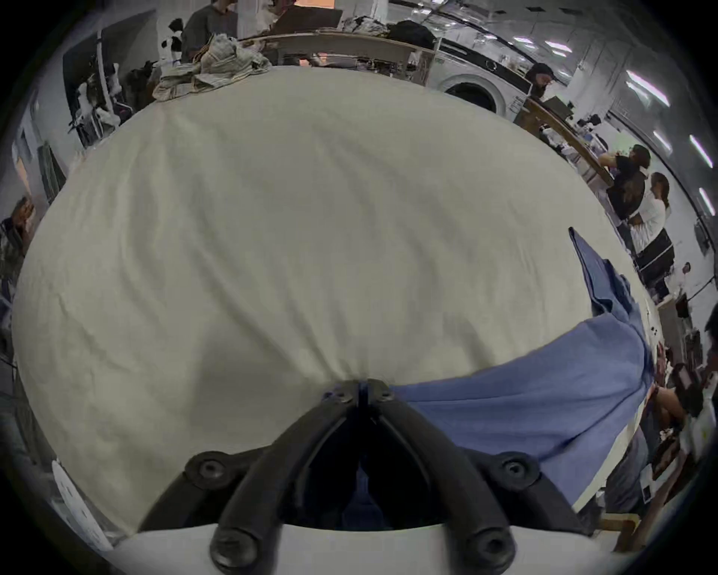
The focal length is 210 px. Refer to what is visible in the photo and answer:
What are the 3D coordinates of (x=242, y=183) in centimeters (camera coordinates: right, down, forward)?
(-9.0, -8.1, 13.5)

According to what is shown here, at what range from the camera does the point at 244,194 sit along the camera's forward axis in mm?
130

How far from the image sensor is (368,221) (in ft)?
0.451

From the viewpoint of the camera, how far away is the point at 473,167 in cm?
20.5

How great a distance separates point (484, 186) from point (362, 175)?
5.43 inches

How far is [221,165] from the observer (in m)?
0.142

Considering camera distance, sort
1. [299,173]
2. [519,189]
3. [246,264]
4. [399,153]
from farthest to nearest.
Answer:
[519,189] → [399,153] → [299,173] → [246,264]

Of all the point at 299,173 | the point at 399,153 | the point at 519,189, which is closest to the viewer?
the point at 299,173

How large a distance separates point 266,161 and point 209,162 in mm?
62

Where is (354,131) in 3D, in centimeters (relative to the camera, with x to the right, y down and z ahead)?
(-0.5, -17.0, 19.2)

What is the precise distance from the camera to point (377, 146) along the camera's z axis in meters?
0.182

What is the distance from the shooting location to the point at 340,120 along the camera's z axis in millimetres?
203

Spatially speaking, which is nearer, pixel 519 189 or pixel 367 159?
pixel 367 159

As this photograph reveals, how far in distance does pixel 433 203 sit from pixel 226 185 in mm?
165

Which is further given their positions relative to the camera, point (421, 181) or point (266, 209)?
point (421, 181)

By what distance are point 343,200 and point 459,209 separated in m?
0.097

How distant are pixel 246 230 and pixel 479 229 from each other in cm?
17.4

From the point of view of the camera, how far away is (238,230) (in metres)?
0.120

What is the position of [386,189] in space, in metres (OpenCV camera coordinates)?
(0.021, -0.076, 0.152)

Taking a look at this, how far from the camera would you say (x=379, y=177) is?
15.8cm

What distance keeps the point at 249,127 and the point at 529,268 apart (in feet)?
1.063

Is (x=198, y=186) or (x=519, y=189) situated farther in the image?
(x=519, y=189)

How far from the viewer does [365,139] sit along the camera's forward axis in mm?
186
